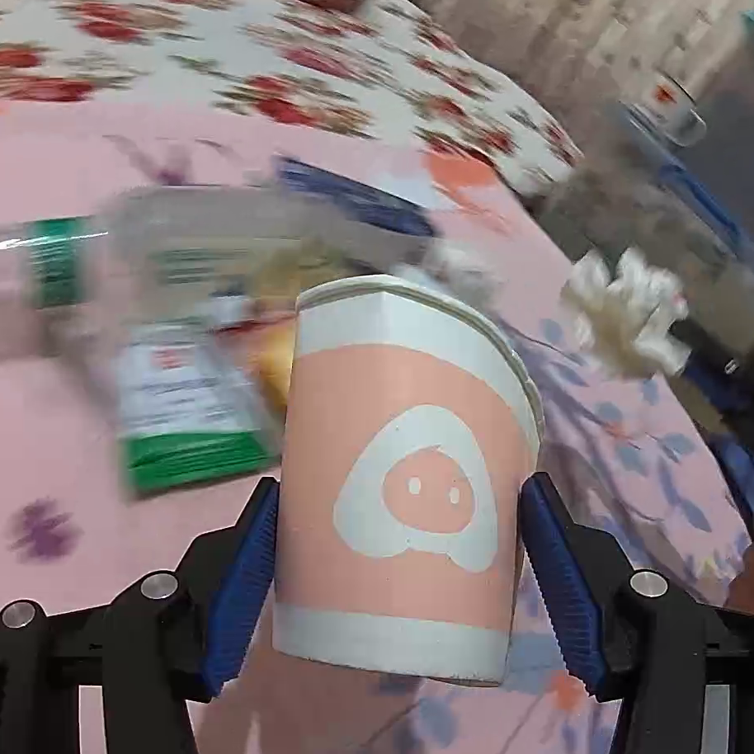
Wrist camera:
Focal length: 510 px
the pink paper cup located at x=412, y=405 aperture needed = 5.5 centimeters.
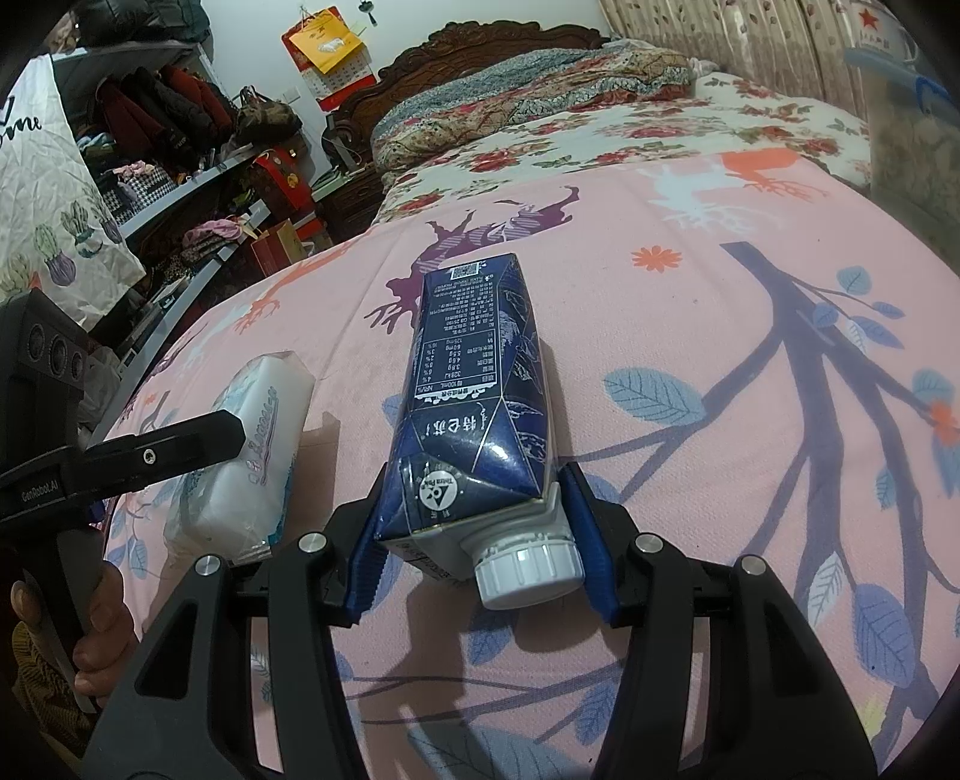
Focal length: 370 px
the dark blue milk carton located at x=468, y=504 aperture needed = 4.4 centimeters.
